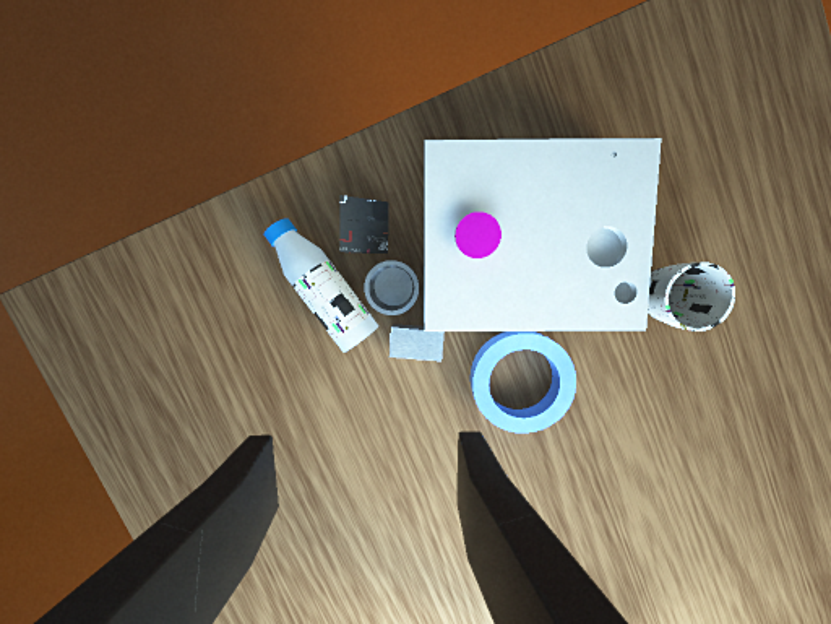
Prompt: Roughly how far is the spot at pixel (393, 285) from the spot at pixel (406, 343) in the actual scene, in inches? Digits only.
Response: 2.6

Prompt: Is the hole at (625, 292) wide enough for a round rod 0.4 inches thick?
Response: Yes.

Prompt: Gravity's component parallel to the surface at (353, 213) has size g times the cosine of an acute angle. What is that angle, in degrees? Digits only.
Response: 54

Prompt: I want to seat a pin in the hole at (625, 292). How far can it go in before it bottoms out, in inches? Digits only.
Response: 0.4

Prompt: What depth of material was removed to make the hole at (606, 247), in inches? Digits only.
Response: 0.4

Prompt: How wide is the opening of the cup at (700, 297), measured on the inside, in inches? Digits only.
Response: 2.2

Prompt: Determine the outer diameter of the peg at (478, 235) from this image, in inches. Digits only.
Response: 1.6

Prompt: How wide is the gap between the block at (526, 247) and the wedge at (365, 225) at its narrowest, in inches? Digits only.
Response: 1.5

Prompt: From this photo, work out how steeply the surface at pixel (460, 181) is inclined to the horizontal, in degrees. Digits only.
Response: 0

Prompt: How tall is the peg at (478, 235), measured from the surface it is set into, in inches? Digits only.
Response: 0.3

